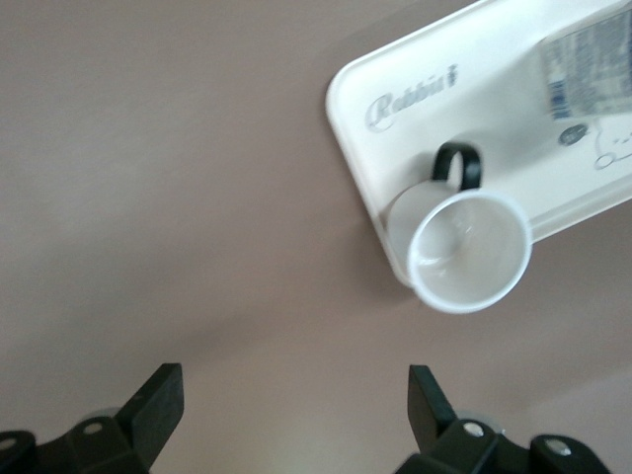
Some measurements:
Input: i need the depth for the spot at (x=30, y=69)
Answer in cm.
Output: Approx. 30.2 cm
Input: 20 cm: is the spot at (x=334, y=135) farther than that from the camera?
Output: Yep
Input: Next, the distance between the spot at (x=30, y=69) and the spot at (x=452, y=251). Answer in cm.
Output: Approx. 39.6 cm
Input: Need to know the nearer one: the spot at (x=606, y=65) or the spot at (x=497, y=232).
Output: The spot at (x=606, y=65)
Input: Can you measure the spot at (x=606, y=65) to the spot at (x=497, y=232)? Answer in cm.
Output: Approx. 13.9 cm
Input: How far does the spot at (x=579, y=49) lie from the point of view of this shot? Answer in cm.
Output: Approx. 28.8 cm
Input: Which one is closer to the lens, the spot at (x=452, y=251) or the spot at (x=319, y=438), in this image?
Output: The spot at (x=452, y=251)
